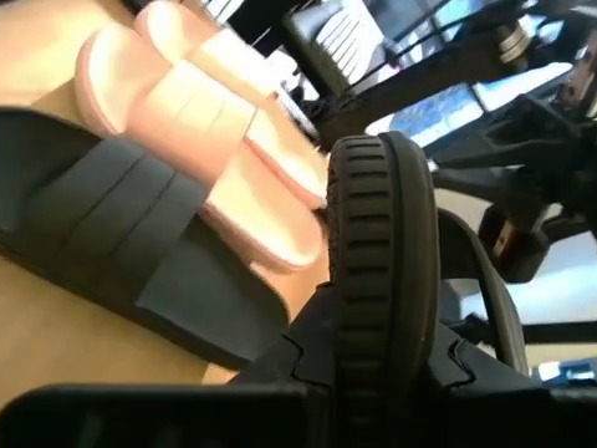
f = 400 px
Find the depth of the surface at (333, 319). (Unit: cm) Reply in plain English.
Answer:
I'd say 6.6 centimeters.
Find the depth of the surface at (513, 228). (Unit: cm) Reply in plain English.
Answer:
I'd say 30.4 centimeters.
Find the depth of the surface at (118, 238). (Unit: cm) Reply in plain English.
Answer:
I'd say 21.4 centimeters.
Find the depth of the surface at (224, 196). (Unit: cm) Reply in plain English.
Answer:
I'd say 32.9 centimeters.
